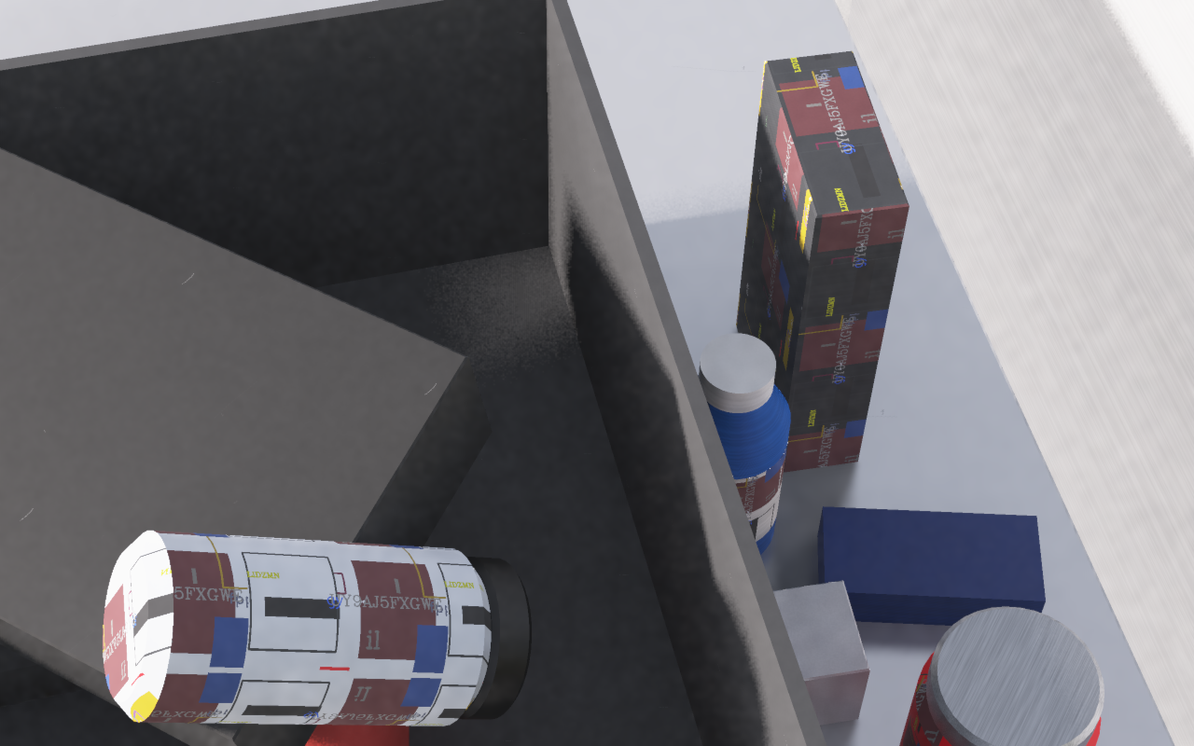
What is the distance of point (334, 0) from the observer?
1081 millimetres

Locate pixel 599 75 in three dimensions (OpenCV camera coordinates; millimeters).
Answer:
(1, -155, 1049)

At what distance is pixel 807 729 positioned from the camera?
2.075ft

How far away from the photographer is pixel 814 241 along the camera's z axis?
2.533 feet

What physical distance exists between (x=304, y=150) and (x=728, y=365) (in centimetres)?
22.4

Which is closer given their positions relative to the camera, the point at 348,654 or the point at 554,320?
the point at 348,654

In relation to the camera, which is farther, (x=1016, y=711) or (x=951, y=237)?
(x=951, y=237)

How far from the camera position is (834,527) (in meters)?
0.853

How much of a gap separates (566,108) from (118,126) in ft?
0.619

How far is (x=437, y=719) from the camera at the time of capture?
0.673 meters

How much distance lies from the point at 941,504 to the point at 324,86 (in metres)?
0.325

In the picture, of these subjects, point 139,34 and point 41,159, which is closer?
point 41,159

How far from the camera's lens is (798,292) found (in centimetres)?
80.8

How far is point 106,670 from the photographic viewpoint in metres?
0.649

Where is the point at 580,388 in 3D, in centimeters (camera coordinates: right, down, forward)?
(-0.7, 0.7, 92.1)

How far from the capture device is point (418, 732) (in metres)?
0.815

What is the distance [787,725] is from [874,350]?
0.229m

